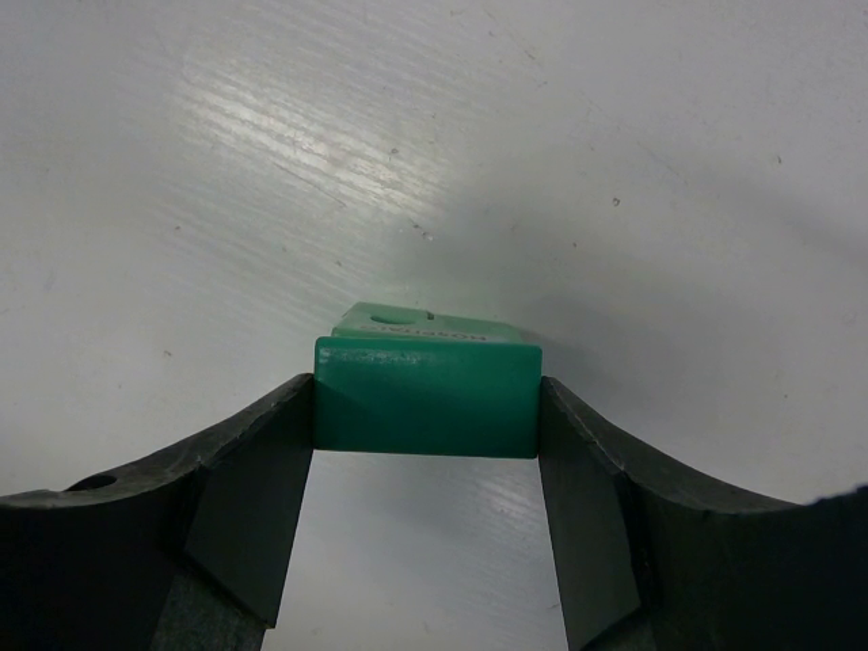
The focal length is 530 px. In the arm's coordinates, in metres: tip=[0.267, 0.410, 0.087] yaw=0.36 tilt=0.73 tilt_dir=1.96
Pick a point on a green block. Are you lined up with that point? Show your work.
Green block: pixel (427, 396)
Going straight down, the gripper lands at: (425, 389)
Offset right in the image ~ 0.002 m
Offset up in the image ~ 0.000 m
Image right, in the arm's axes = (cos(yaw), sin(yaw)) = (cos(0.36), sin(0.36)) = (0.936, 0.352)
Image up, in the arm's axes = (-sin(yaw), cos(yaw)) = (-0.352, 0.936)
Move = offset right * image right + offset up * image up = 0.002 * (0.936, 0.352) + 0.000 * (-0.352, 0.936) = (0.002, 0.001) m
Goal = tip + move = (0.267, 0.410) + (0.002, 0.001) = (0.269, 0.411) m
Distance to move = sqrt(0.002**2 + 0.001**2) = 0.002 m
Lined up (within 0.02 m)? 0.002 < 0.02, so yes
